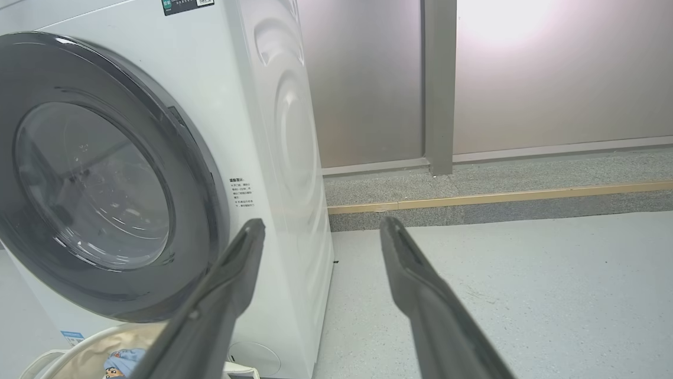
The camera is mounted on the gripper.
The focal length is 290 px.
What's the range from the camera to the surface at column 325, row 148 (meters)?
1.364 m
Give the depth of the surface at column 260, row 26 relative to the camera. (Unit: meters)
0.446 m
Along the viewing direction, how far away is the surface at column 314, row 359 (meters)?
0.639 m
From the camera's point of view, which is nearer: the surface at column 364, row 169 or the surface at column 263, row 26?
the surface at column 263, row 26
From this vantage point, how far off is the surface at column 472, row 90 (meters)?
1.211 m
For the log: distance between the surface at column 325, row 148 and the surface at column 314, row 359 (meters)?
0.921 m
